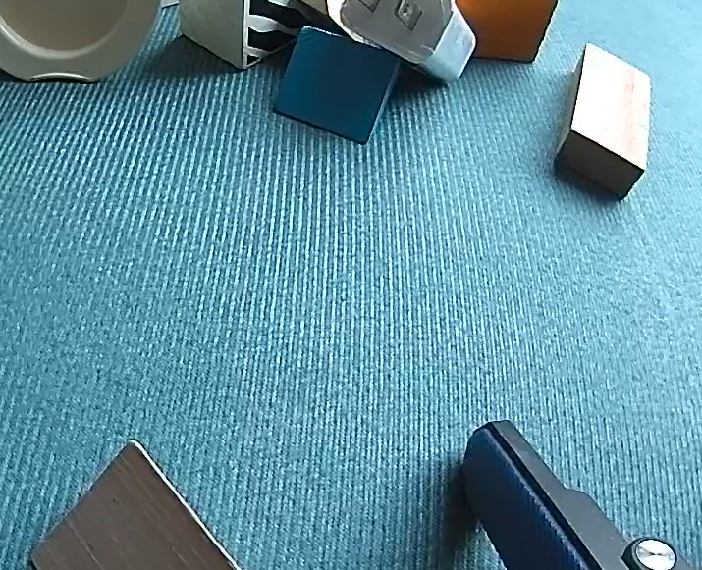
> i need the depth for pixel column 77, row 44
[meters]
0.16 meters
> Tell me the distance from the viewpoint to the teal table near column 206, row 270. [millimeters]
133 millimeters
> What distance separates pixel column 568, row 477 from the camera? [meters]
0.12 meters
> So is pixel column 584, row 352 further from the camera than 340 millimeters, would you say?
No
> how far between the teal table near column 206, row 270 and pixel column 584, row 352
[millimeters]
93 millimeters
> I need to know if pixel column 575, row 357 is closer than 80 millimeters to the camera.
No
